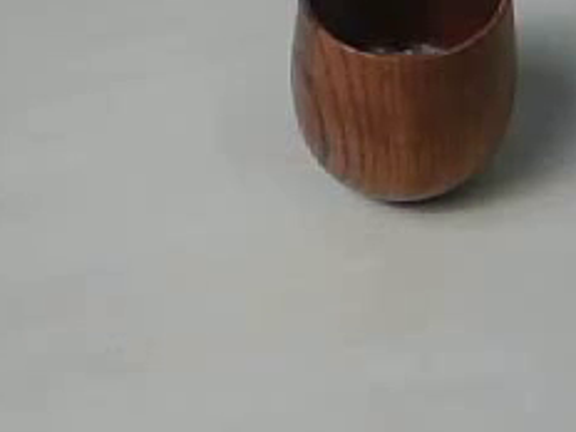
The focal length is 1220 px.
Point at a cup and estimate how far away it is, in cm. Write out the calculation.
Location: (405, 58)
Edge pixels: (294, 58), (515, 58)
Size in pixels = 515 - 294 = 221 px
Actual size ≈ 6.9 cm
Depth = focal length · actual size / size in pixels = 1220 · 6.9 / 221 = 38.1 cm
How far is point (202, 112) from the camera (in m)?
0.45
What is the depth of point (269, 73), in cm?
46.5
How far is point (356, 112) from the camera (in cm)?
37.9
